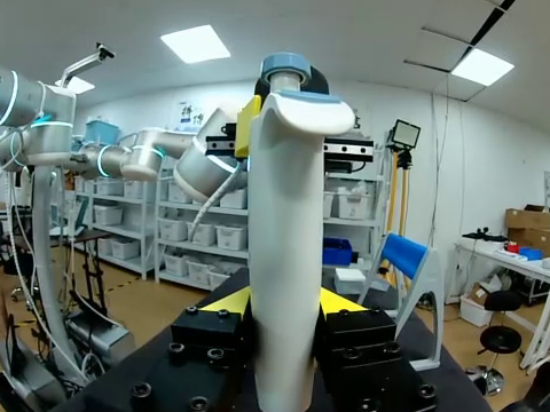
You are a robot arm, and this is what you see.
the spot at pixel x=136, y=68 behind the spot at pixel x=400, y=38 (depth): 0.81 m
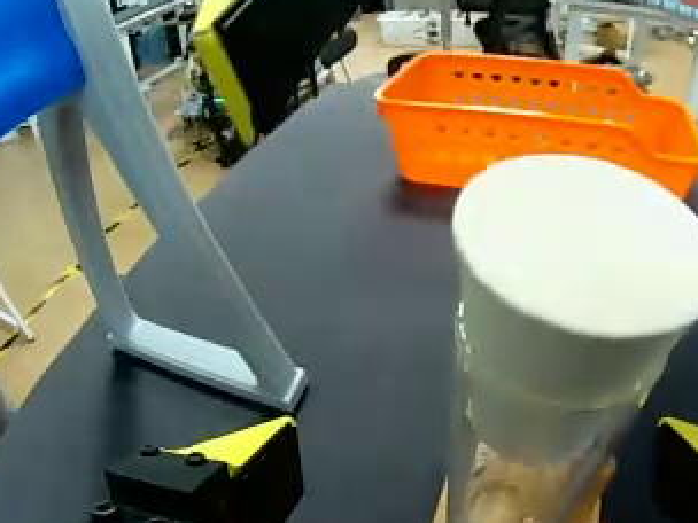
the spot at pixel x=189, y=157 behind the spot at pixel x=416, y=125 (depth): 2.03 m
